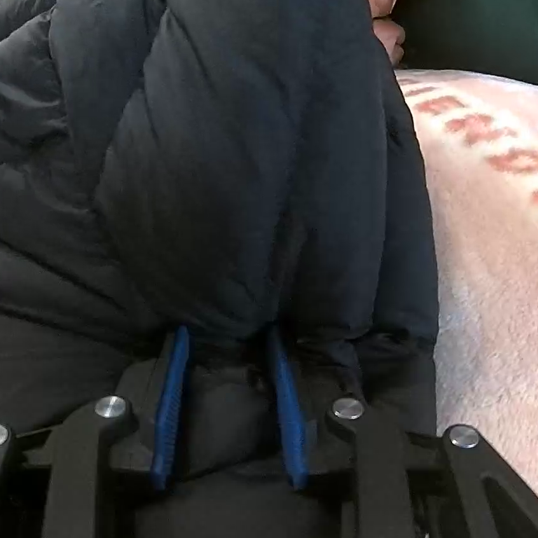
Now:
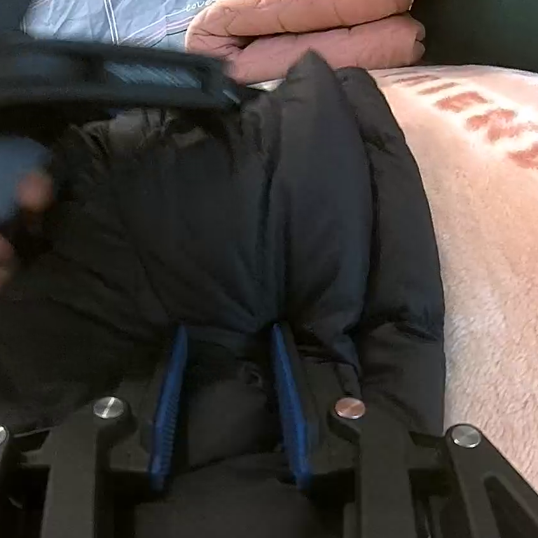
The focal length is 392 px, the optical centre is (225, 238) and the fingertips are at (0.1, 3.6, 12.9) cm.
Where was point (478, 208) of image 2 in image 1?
[455, 210]
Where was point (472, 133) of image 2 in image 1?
[450, 136]
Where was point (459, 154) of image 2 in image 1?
[436, 156]
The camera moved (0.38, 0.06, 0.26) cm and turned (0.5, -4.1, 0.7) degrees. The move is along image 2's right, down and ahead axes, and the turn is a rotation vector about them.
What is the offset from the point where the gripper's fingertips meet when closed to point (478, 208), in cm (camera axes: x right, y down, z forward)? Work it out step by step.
Same point in image 1: (455, 210)
Lens distortion: too large to triangulate
Estimated depth ~ 12.0 cm
Right of the camera ~ 9.2 cm
Down from the camera ~ -1.1 cm
From the fingertips = (right, down, depth) - fingertips = (9.2, -1.1, 12.0) - (0.1, 3.6, 12.9) = (9.1, -4.7, -0.9) cm
Is that point where the fingertips would close? no
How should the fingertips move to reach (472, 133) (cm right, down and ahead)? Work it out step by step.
Same point in image 1: (450, 136)
Lens distortion: too large to triangulate
Estimated depth ~ 15.2 cm
Right of the camera ~ 11.6 cm
Down from the camera ~ -5.0 cm
From the fingertips = (right, down, depth) - fingertips = (11.6, -5.0, 15.2) - (0.1, 3.6, 12.9) = (11.5, -8.6, 2.3) cm
Is that point where the fingertips would close? no
